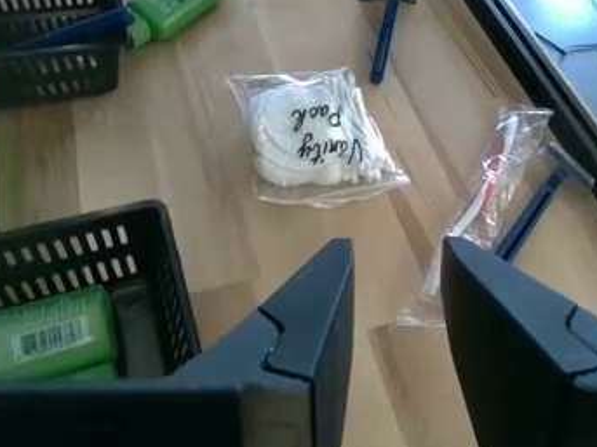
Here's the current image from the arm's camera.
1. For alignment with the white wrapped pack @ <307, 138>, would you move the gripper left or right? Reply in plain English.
To grasp the white wrapped pack @ <307, 138>, the jaws have to slide left.
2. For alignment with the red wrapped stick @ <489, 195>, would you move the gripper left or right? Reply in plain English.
To grasp the red wrapped stick @ <489, 195>, the jaws have to slide right.
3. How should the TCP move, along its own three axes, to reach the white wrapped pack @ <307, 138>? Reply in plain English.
Using the gripper's own axes, the move from the fingertips to the white wrapped pack @ <307, 138> is 3.9cm left, 5.3cm down and 22.9cm forward.
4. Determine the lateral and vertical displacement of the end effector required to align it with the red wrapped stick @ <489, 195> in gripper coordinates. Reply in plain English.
Aligning the claw with the red wrapped stick @ <489, 195> in the end effector's frame takes 7.8cm right and 9.4cm down.
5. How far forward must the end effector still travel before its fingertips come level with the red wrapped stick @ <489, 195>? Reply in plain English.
Along the gripper's pointing direction, the red wrapped stick @ <489, 195> lies ahead of the fingertips by 23.6cm.
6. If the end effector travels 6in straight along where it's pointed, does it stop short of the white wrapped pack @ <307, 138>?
yes
